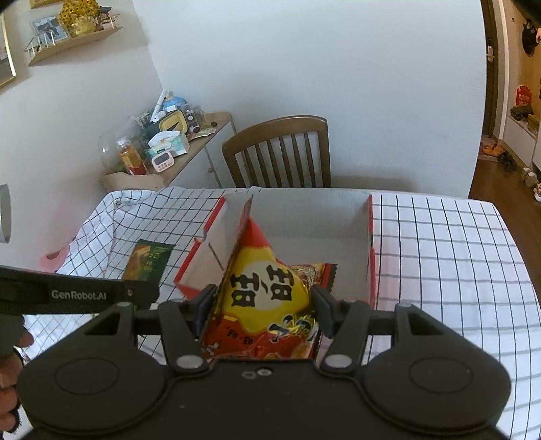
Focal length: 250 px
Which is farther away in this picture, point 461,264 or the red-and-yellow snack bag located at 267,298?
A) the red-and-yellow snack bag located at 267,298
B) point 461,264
B) point 461,264
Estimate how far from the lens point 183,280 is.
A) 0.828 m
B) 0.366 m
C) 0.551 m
B) 0.366 m
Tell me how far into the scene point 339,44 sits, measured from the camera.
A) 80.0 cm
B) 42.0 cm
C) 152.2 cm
A) 80.0 cm
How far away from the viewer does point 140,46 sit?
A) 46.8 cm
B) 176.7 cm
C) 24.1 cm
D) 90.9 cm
D) 90.9 cm
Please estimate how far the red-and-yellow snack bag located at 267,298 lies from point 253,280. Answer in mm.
11 mm
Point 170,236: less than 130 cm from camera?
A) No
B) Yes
B) Yes
